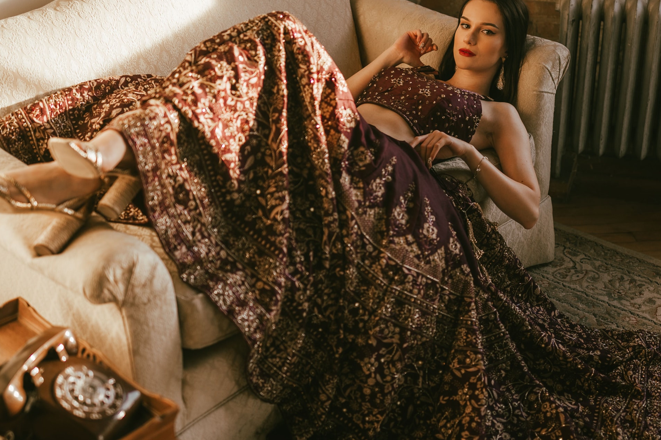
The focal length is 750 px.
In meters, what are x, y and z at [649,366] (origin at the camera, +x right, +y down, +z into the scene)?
(0.78, 0.36, 1.79)

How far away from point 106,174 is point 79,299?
232 mm

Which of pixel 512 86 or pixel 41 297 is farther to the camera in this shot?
pixel 512 86

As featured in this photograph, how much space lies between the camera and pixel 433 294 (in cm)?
156

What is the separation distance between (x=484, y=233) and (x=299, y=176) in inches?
20.7

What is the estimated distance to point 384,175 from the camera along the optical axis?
155 centimetres

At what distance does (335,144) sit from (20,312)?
65 centimetres

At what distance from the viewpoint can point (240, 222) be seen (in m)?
1.45

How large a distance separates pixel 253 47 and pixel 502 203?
2.48 feet

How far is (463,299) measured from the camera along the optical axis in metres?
1.59

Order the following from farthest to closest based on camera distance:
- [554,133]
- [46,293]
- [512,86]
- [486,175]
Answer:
1. [554,133]
2. [512,86]
3. [486,175]
4. [46,293]

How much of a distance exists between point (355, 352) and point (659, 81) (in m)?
1.73

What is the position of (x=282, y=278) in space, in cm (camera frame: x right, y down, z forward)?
(-9, 11, 145)

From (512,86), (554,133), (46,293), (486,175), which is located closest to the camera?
(46,293)

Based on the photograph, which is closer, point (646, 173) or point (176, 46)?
point (176, 46)

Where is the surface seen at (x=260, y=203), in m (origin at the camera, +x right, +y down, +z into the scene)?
(-0.13, -0.03, 1.45)

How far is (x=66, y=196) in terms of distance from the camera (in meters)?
1.33

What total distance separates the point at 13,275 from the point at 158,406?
1.93ft

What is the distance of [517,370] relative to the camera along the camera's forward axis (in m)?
1.66

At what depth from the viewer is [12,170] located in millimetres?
1384

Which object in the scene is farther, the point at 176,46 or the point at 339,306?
the point at 176,46

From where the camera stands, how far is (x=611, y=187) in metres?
2.91

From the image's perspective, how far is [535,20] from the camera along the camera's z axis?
2.98 m
